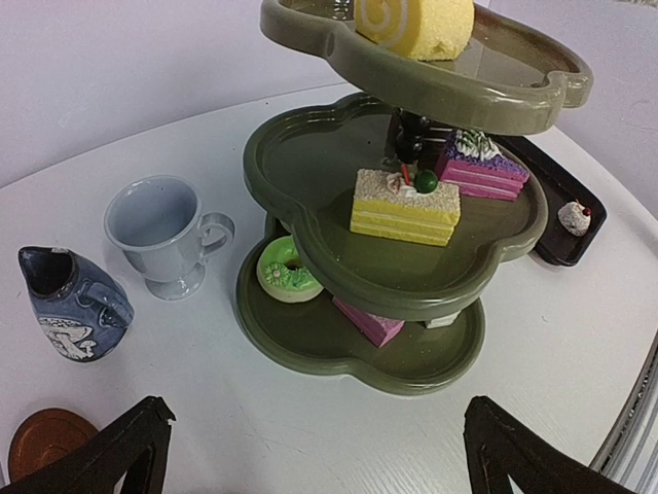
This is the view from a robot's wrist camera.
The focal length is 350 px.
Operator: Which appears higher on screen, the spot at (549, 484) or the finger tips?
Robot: The finger tips
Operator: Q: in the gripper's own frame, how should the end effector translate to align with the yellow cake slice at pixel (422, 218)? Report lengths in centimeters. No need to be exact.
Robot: Right: 6 centimetres, up: 1 centimetre
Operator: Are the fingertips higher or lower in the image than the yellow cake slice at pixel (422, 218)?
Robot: Lower
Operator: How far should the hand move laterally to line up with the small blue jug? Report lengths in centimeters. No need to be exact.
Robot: Left: 19 centimetres
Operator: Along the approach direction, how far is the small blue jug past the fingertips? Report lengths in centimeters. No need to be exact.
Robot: 13 centimetres
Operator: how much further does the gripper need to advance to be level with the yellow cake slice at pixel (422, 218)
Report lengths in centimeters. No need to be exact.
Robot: 13 centimetres
